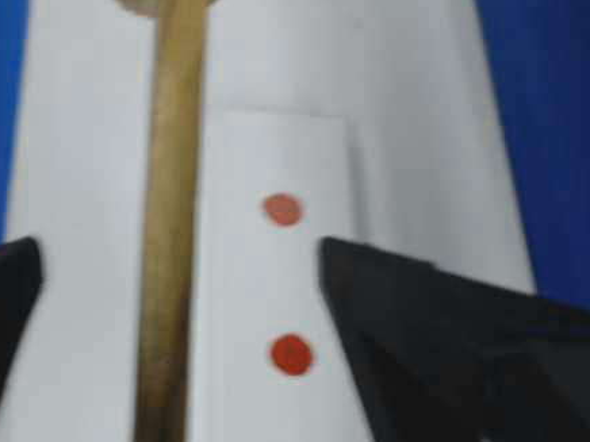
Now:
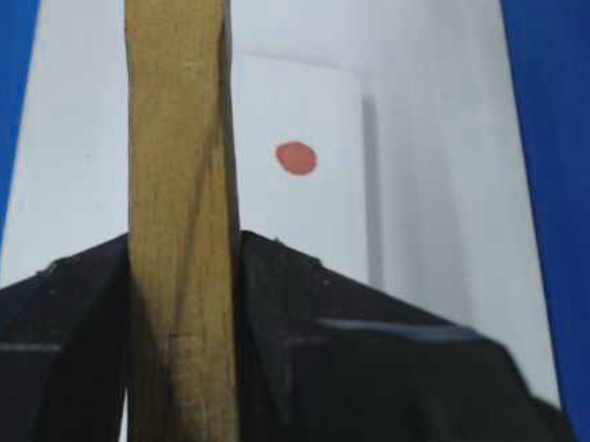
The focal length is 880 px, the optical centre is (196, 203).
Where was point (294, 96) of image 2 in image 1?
[277, 146]
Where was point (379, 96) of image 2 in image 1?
[364, 138]
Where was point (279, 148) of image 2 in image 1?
[265, 200]
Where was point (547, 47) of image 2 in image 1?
[531, 75]
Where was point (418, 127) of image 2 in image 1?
[405, 166]
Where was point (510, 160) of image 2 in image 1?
[500, 192]
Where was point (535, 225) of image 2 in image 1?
[530, 256]
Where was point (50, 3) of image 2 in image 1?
[32, 70]
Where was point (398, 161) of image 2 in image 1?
[387, 202]
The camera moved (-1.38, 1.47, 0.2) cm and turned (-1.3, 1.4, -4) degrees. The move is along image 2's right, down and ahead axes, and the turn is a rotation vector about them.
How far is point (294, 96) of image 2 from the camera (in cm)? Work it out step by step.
In image 1: (277, 146)
Lens distortion: small
Corrected for the turn = (277, 146) rotated by (1.3, -1.4, 4) degrees = (260, 131)
Disparity in y = 131 - 96 = 35 px
Pixels from centre = 131 - 203 = -72 px
Depth = (focal length * move down - pixels from centre * move ahead) / disparity = (880 * 1.47 - (-72) * 0.2) / 35 = (1293.6 - (-14.4)) / 35 = 1308 / 35 = 37.4 cm
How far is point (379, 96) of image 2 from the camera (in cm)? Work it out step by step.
In image 1: (364, 138)
Lens distortion: small
Corrected for the turn = (364, 138) rotated by (1.3, -1.4, 4) degrees = (347, 129)
Disparity in y = 129 - 96 = 33 px
Pixels from centre = 129 - 203 = -74 px
Depth = (focal length * move down - pixels from centre * move ahead) / disparity = (880 * 1.47 - (-74) * 0.2) / 33 = (1293.6 - (-14.8)) / 33 = 1308.4 / 33 = 39.6 cm
